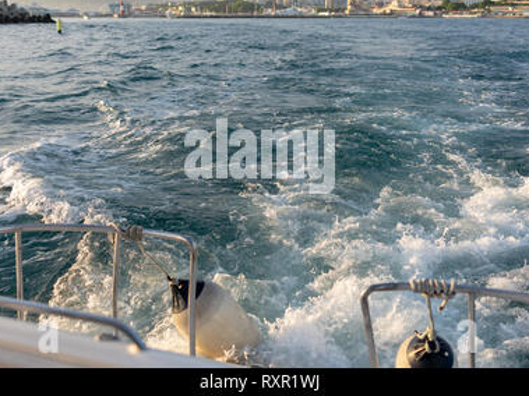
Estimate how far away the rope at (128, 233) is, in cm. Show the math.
Opposite edges: (110, 224), (143, 228)
Actual span ≈ 16.9 cm
Span in pixels = √((143 − 110)² + (228 − 224)²) = 33 px
Focal length ≈ 470 px
Distance from the camera = focal length × actual span / span in pixels = 470 × 16.9 / 33 = 240.7 cm
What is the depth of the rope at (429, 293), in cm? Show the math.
Opposite edges: (430, 278), (430, 352)
Actual span ≈ 29.3 cm
Span in pixels = 352 − 278 = 74 px
Distance from the camera = focal length × actual span / span in pixels = 470 × 29.3 / 74 = 186.1 cm
